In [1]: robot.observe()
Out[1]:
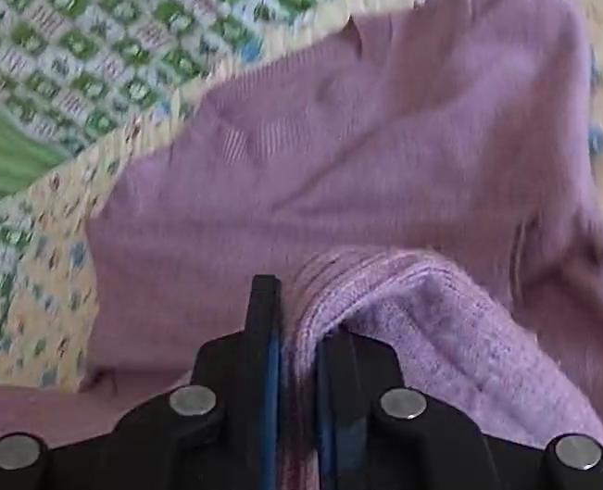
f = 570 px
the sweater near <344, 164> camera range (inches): 15
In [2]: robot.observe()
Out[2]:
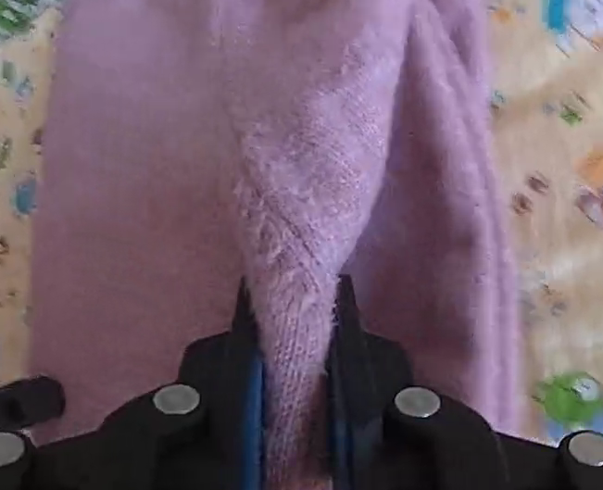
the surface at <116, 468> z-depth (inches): 3
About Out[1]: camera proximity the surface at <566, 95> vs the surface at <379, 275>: surface at <379, 275>
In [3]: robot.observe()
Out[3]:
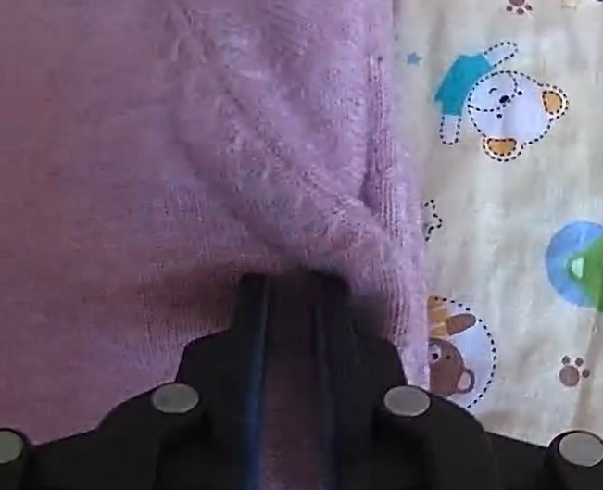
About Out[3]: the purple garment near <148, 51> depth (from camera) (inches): 5
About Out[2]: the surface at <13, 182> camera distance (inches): 15
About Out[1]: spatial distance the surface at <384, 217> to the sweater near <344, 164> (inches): 2
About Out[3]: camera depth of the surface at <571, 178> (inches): 5
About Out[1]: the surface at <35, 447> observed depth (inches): 3
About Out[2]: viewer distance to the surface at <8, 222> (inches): 15
